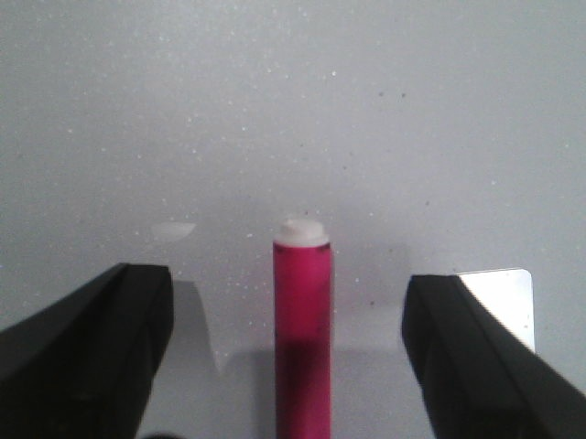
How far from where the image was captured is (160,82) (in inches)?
5.10

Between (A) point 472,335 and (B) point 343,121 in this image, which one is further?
(B) point 343,121

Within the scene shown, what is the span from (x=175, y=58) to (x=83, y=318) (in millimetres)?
77

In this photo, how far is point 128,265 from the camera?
0.108 m

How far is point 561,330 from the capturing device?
138 millimetres

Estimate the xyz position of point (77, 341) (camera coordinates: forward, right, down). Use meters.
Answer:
(0.081, -0.039, 0.025)

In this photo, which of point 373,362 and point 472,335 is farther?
point 373,362

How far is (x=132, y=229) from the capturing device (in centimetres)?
13.3

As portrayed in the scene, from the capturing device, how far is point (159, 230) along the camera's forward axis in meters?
0.133

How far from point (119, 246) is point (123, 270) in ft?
0.101

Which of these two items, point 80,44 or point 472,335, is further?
point 80,44

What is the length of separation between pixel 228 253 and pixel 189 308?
0.066 feet

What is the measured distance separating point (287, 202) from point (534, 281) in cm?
7.8

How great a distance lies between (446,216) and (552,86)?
49 mm

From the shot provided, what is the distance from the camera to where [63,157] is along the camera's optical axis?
0.429 feet

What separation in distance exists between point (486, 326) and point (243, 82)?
3.51 inches

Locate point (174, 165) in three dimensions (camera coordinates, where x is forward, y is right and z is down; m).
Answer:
(0.132, -0.035, -0.010)

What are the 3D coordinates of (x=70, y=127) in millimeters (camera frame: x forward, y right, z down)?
(130, -64, -21)

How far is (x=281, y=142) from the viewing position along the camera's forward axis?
0.432 ft

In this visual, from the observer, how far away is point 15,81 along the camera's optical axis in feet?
0.422

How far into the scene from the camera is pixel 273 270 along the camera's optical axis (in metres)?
0.131
